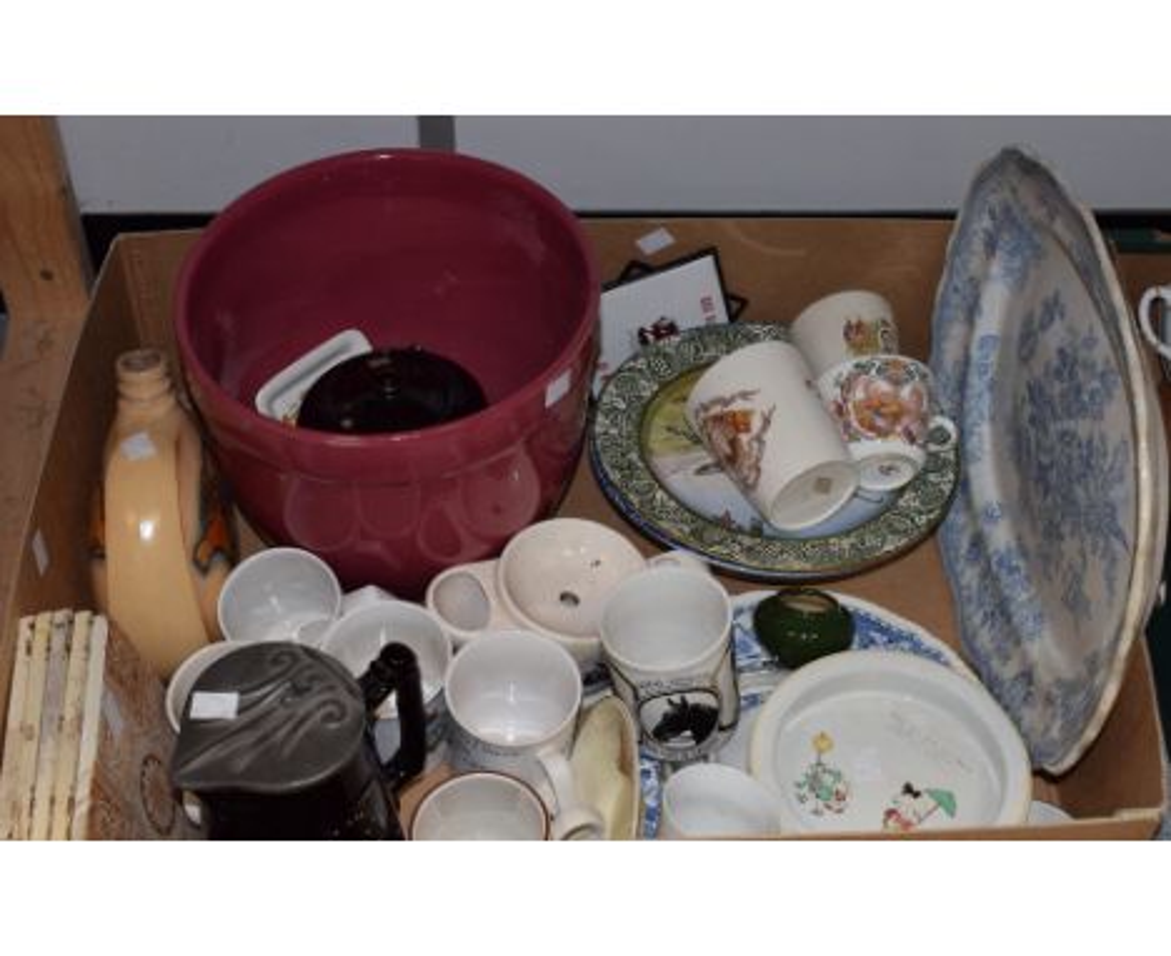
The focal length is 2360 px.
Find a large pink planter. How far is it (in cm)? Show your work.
Pixel: (396, 291)
Edge pixels: (361, 156), (421, 591)
Apparent span = sqrt((421 - 361)^2 + (591 - 156)^2) = 439 px
Actual span ≈ 27.5 cm
Distance from the camera = focal length * actual span / apparent span = 2360 * 27.5 / 439 = 147.8 cm
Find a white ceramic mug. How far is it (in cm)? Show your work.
Pixel: (544, 584)
Edge pixels: (431, 609), (699, 559)
Apparent span = sqrt((699 - 431)^2 + (609 - 559)^2) = 273 px
Actual span ≈ 16.8 cm
Distance from the camera = focal length * actual span / apparent span = 2360 * 16.8 / 273 = 145.2 cm
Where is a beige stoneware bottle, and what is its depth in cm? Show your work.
Pixel: (158, 521)
Edge pixels: (143, 349), (168, 676)
Apparent span = sqrt((168 - 143)^2 + (676 - 349)^2) = 328 px
Actual span ≈ 19.7 cm
Distance from the camera = focal length * actual span / apparent span = 2360 * 19.7 / 328 = 141.7 cm
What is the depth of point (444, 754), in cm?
142.0
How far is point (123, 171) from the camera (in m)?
1.704
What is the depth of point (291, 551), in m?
1.440
